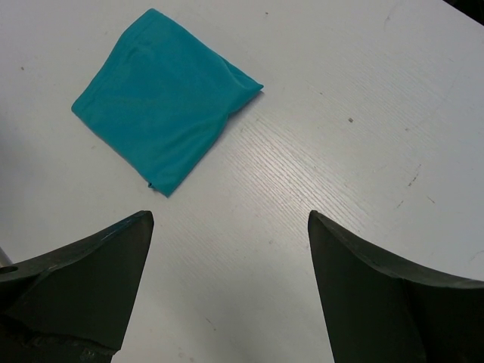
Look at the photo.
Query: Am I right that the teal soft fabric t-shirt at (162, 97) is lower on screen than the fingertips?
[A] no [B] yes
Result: A
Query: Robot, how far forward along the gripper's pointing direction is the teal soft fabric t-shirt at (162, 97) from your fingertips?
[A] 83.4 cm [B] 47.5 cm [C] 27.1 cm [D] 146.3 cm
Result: C
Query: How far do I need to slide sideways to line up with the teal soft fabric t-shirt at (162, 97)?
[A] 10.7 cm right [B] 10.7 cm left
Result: B
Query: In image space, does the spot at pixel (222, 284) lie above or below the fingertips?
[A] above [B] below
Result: B
